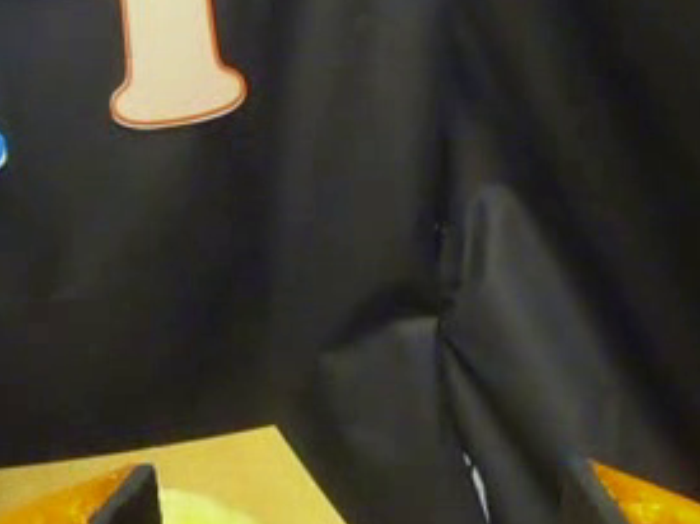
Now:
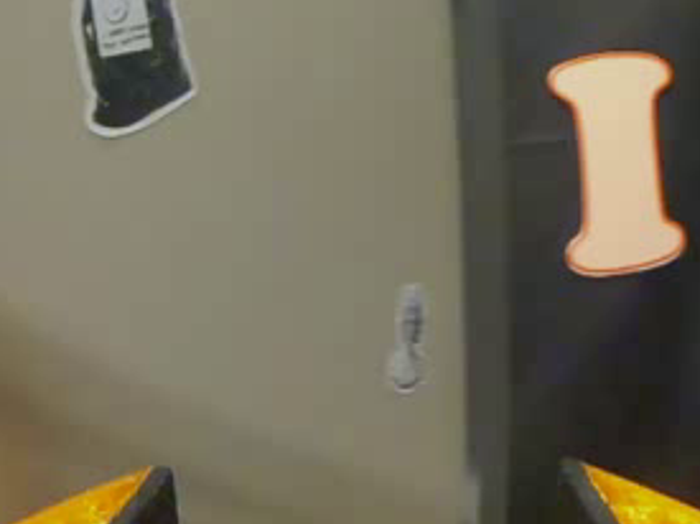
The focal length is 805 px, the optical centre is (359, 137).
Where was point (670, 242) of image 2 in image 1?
[228, 93]
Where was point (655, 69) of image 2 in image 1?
out of view
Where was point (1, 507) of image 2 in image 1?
out of view
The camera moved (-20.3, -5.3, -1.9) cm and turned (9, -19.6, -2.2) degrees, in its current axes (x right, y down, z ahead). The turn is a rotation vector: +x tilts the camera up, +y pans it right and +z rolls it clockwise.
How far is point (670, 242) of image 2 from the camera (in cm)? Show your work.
Match in image 1: (228, 93)
Lens distortion: too large to triangulate
Estimated depth ≈ 88.2 cm
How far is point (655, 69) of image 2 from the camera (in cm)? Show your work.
Match in image 1: out of view, so can't triangulate
Estimated depth ≈ 89.3 cm
